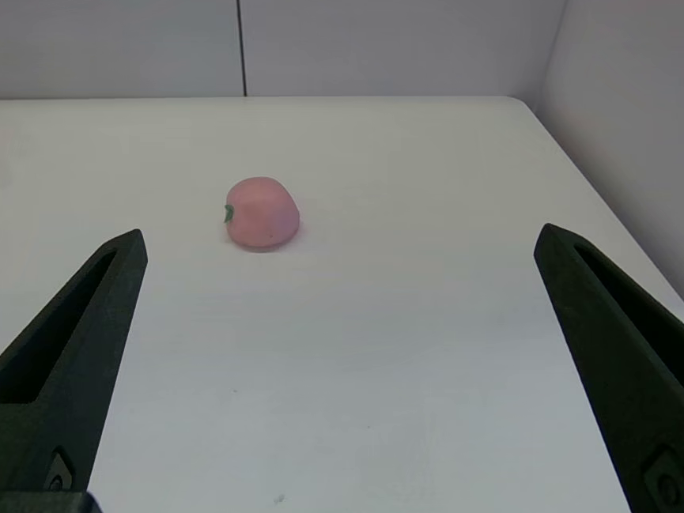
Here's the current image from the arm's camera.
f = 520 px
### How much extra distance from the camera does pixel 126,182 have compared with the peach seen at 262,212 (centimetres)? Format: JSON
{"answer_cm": 6.7}

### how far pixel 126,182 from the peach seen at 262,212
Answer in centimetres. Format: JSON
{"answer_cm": 17.0}

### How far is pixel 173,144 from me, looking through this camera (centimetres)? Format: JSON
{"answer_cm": 55.7}

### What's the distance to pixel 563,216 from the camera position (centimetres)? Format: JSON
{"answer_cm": 50.5}

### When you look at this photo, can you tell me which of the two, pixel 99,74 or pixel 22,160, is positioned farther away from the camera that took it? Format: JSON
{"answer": "pixel 99,74"}

